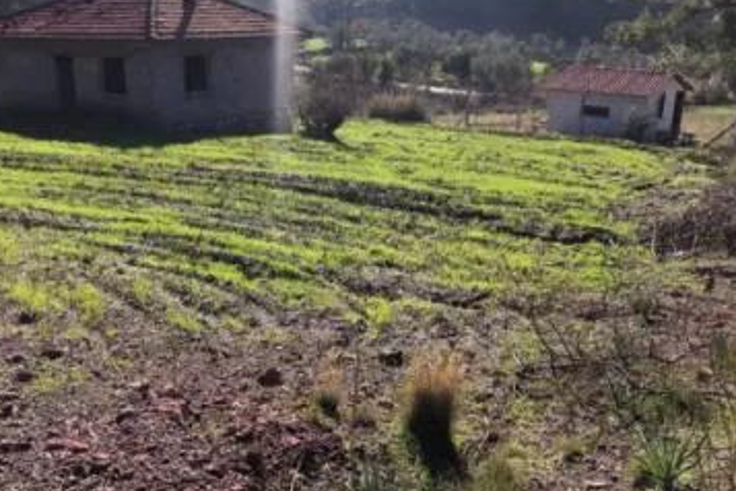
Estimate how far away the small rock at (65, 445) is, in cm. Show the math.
Opposite edges: (46, 442), (89, 447)
Real size ≈ 22.5 cm
Size in the image = √((89 - 46)² + (447 - 442)²) = 43 px
Focal length ≈ 910 px
Depth = focal length · real size / size in the image = 910 · 22.5 / 43 = 476.2 cm
